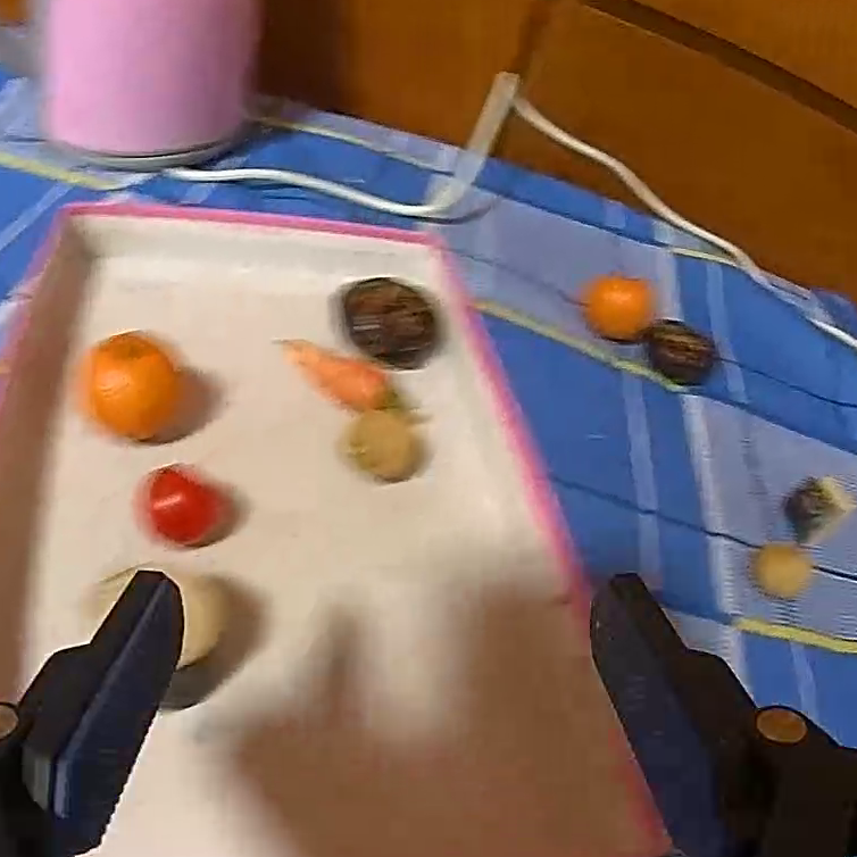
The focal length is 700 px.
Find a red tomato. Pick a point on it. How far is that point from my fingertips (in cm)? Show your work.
Where the fingertips would meet: pixel (381, 575), depth: about 13.1 cm
Red tomato: pixel (177, 501), depth: about 21.0 cm
Ahead = object depth - fingertip depth = 21.0 - 13.1 = 7.9 cm
Right of the fingertips: about -6.4 cm
Down from the fingertips: about -0.1 cm
Straight-line distance = sqrt(ahead^2 + right^2 + down^2) = sqrt(7.9^2 + (-6.4)^2 + (-0.1)^2) = 10.2 cm
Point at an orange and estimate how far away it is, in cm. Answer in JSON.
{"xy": [127, 383], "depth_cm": 22.9}
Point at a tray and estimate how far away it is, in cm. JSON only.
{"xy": [405, 747], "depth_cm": 18.9}
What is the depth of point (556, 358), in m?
0.36
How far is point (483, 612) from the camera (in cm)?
23.1
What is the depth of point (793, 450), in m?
0.36
